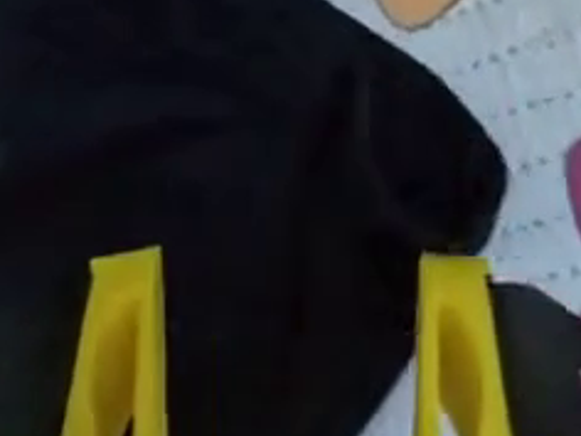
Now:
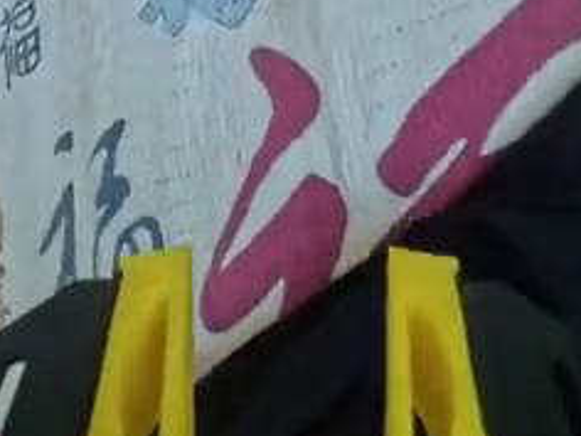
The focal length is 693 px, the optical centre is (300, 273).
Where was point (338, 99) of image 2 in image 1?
out of view
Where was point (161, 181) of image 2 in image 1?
out of view
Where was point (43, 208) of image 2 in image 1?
out of view
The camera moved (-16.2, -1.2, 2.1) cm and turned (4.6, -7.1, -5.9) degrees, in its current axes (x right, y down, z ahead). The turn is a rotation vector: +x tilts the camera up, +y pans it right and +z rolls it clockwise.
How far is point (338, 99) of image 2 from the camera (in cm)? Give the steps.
In image 1: out of view, so can't triangulate
Estimated depth ≈ 25.1 cm
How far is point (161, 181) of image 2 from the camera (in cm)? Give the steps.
In image 1: out of view, so can't triangulate
Estimated depth ≈ 30.4 cm
